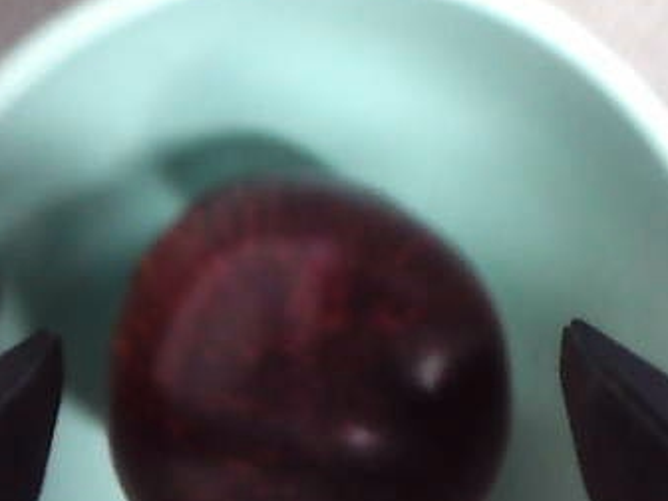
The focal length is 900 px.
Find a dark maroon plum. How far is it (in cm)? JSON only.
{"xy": [309, 380], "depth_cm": 11.3}
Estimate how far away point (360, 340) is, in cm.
11.5
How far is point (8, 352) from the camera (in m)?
0.114
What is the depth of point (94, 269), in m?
0.165
